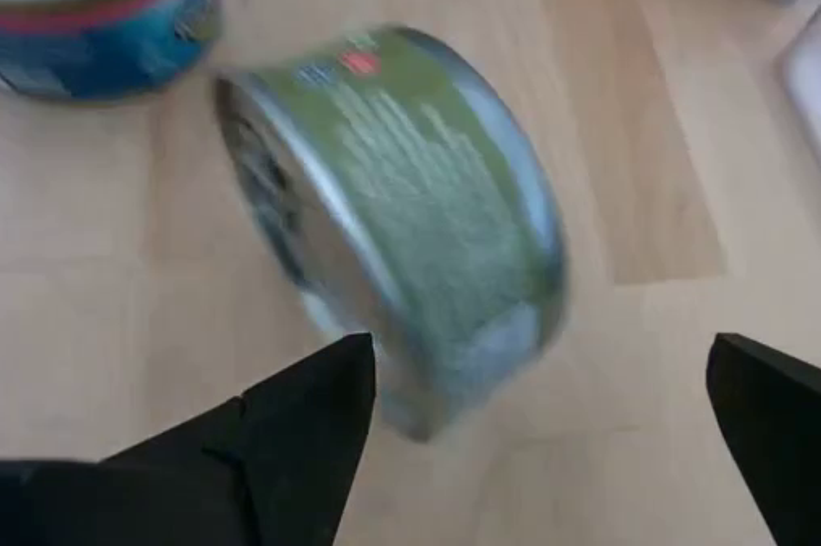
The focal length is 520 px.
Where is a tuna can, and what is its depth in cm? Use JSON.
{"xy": [396, 188], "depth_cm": 7.9}
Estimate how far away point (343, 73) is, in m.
0.09
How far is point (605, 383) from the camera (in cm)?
16.2
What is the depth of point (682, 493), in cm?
15.5
